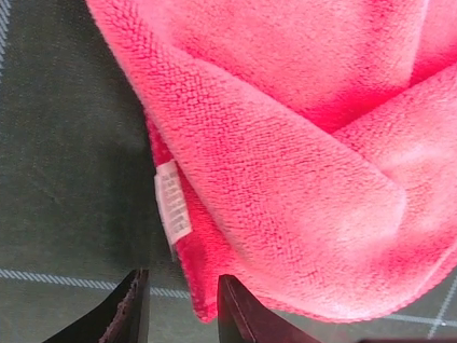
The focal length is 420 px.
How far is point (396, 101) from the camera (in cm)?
14.6
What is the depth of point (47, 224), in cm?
14.1
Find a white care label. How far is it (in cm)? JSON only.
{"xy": [172, 207], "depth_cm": 13.7}
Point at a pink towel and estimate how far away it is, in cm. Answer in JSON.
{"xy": [343, 118], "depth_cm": 15.3}
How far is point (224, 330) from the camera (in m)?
0.122
